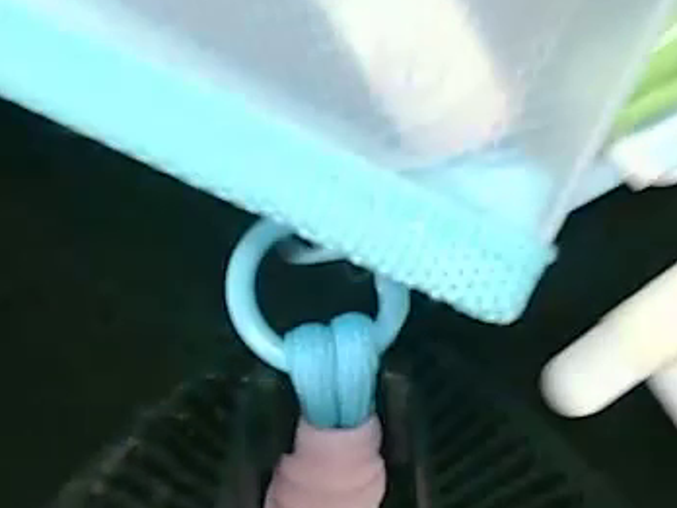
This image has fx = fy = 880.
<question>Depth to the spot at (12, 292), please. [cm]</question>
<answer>14.3</answer>
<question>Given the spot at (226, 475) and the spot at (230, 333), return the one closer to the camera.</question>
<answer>spot at (226, 475)</answer>
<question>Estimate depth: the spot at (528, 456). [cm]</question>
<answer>10.0</answer>
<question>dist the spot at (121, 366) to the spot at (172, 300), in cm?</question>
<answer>1.5</answer>
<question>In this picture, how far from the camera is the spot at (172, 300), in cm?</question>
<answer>14.3</answer>
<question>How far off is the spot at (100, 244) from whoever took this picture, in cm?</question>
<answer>14.0</answer>
